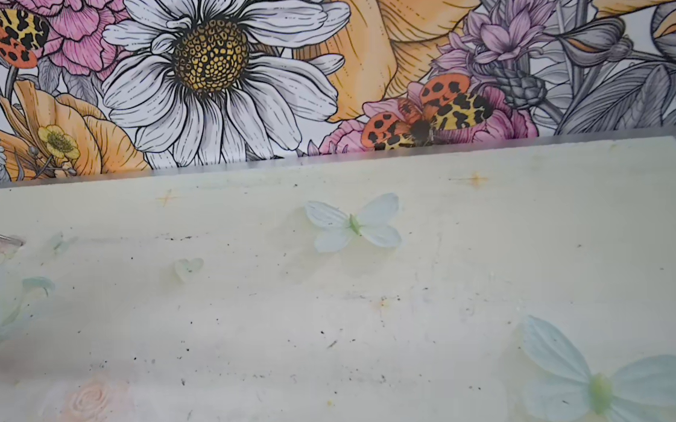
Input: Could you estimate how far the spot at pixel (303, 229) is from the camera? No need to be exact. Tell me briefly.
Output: Looks like 46 cm.
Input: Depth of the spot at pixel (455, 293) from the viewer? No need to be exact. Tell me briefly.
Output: 38 cm or so.
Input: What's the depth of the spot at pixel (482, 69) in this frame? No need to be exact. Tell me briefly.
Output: That's 53 cm.
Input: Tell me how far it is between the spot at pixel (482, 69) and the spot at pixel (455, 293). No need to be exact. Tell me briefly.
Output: Straight line: 27 cm.
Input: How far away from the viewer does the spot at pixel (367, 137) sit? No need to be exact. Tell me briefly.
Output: About 58 cm from the camera.
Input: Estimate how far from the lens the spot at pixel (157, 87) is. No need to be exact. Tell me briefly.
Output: About 52 cm from the camera.
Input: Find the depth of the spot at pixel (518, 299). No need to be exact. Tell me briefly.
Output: I'd say 38 cm.
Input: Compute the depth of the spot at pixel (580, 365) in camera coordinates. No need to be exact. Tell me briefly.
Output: 33 cm from the camera.
